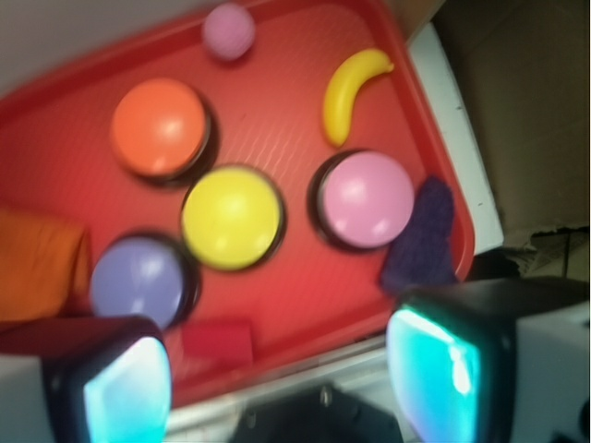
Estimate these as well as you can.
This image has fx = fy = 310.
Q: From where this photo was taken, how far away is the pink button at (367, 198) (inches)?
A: 9.0 inches
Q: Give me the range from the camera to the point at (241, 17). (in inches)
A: 9.2 inches
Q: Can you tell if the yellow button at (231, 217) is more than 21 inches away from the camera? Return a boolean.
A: False
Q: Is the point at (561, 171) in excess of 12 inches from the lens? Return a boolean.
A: False
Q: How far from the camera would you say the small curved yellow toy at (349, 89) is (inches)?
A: 9.7 inches
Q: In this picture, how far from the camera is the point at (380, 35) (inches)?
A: 10.3 inches
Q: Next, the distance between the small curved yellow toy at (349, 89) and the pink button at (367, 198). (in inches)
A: 3.7 inches
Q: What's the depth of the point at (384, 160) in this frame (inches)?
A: 9.2 inches
